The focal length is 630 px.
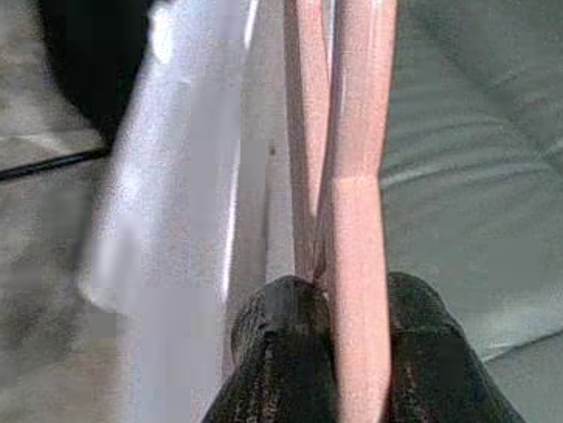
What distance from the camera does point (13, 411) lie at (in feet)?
2.573

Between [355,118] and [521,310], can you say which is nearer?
[355,118]

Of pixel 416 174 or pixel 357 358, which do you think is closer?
pixel 357 358

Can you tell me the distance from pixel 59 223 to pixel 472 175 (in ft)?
2.223

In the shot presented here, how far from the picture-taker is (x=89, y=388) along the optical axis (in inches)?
31.79

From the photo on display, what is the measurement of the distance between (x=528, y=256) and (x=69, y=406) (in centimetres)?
59.6

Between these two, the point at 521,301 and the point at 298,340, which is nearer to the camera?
the point at 298,340

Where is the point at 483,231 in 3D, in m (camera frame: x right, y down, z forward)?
(0.159, 0.016, 0.490)

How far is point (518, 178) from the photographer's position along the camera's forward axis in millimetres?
544

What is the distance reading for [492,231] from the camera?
49.2 cm

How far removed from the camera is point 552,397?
40.9cm

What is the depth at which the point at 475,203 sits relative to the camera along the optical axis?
51.0 cm

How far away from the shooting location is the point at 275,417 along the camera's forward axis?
2.33 inches

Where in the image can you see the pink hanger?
[355,126]

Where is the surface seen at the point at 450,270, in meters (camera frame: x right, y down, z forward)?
(0.126, 0.044, 0.461)

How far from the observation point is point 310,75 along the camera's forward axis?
0.362 ft

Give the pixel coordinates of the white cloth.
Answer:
(182, 171)
